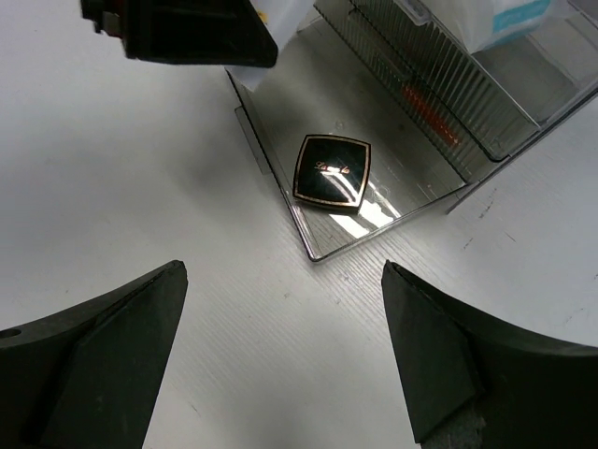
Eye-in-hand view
Q: What depth would a depth sensor at the camera report for the surface at (x=153, y=235)? (in mm)
A: From the viewpoint of this photo, the surface at (x=153, y=235) is 361 mm away.
Q: Could you estimate how far the surface at (x=386, y=240) is from the camera? (in mm)
A: The z-distance from the camera to the surface at (x=386, y=240) is 338 mm.
Q: The surface at (x=295, y=389) from the surface at (x=41, y=94), distance? (in mm)
A: The actual distance between the surface at (x=295, y=389) and the surface at (x=41, y=94) is close to 422 mm.
Q: Guess how far the surface at (x=41, y=94) is from the lens. (in mm)
A: The camera sees the surface at (x=41, y=94) at a depth of 411 mm.
Q: I want to know how far the surface at (x=332, y=44) is from the camera. (in mm)
A: From the viewpoint of this photo, the surface at (x=332, y=44) is 387 mm away.
Q: closer to camera: the surface at (x=433, y=28) or the surface at (x=295, y=389)?
A: The surface at (x=433, y=28) and the surface at (x=295, y=389) differ in depth, and the closer of them is the surface at (x=433, y=28).
Q: camera to the surface at (x=248, y=274) distance pls
(in mm)
A: The camera sees the surface at (x=248, y=274) at a depth of 344 mm.
